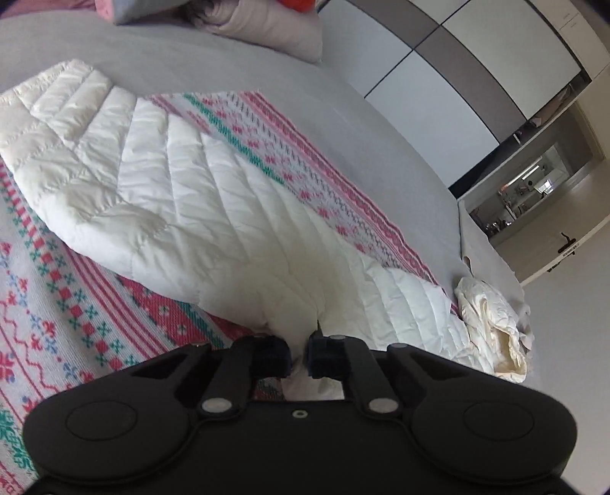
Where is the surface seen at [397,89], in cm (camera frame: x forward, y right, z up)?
(161.4, 68.1, 115.0)

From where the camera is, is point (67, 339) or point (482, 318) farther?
point (482, 318)

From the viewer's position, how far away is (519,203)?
11.060ft

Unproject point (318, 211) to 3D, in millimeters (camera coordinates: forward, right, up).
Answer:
(307, 23, 50)

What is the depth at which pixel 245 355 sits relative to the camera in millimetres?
90

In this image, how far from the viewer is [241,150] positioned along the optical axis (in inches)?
11.09

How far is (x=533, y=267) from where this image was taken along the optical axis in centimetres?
159.7

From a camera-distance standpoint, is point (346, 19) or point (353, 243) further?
point (346, 19)

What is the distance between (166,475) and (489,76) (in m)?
2.178

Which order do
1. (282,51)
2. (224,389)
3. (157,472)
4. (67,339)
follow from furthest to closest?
(282,51)
(67,339)
(224,389)
(157,472)

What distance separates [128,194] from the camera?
145mm

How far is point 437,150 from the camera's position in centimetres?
169.8

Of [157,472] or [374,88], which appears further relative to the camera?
[374,88]

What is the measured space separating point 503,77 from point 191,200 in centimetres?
212.9

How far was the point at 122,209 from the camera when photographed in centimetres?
13.4

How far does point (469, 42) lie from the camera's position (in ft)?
3.961

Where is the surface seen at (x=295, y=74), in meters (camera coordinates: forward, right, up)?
(0.648, -0.008, 0.490)

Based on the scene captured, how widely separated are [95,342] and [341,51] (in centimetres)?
220.1

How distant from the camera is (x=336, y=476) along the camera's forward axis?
0.039 metres

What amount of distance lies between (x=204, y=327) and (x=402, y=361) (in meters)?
0.110

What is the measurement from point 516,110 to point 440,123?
0.600 m

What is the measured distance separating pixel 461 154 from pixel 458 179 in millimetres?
185

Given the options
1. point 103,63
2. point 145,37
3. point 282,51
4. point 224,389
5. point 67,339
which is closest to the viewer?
point 224,389
